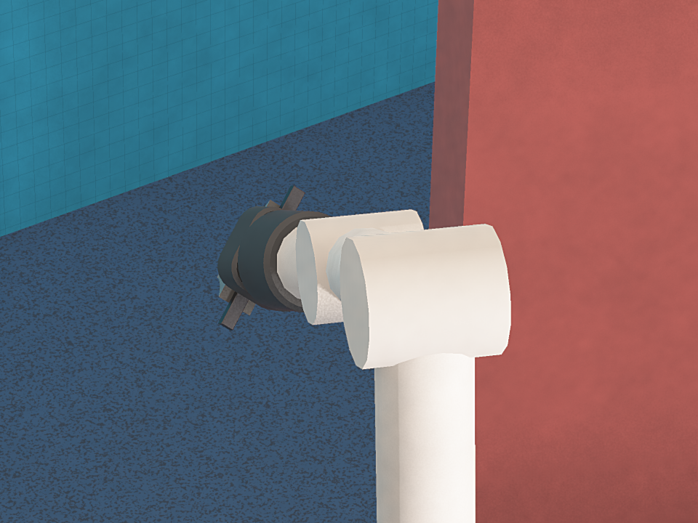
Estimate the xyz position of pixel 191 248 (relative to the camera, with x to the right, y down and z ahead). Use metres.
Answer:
(-0.216, -0.017, 4.064)

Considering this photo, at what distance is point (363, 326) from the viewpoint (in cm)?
136.7

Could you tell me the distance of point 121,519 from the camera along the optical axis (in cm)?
352.6

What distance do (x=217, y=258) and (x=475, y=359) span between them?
1.459 meters

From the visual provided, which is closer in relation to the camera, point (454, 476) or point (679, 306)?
point (454, 476)

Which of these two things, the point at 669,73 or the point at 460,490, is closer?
the point at 460,490

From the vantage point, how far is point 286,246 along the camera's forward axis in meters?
1.790

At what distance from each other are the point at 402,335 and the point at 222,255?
0.505 meters

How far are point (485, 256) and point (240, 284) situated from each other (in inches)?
19.20

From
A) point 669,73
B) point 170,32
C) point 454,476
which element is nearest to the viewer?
point 454,476

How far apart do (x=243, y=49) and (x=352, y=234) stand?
101.08 inches

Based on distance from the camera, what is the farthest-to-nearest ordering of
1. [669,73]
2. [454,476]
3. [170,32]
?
[170,32], [669,73], [454,476]

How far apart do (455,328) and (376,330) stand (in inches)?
1.48

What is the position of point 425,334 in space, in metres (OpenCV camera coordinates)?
(0.035, 0.034, 1.362)

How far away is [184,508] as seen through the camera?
3546 millimetres

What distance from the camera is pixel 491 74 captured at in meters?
2.470

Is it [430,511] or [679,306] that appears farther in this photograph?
[679,306]

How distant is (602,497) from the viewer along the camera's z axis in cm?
272.5

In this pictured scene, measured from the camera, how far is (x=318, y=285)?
1.709m

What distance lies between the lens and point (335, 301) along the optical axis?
1715mm

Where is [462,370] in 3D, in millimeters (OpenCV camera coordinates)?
(53, 51, 1384)

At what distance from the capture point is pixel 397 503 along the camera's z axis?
4.614ft

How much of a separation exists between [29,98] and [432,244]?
268.8 centimetres
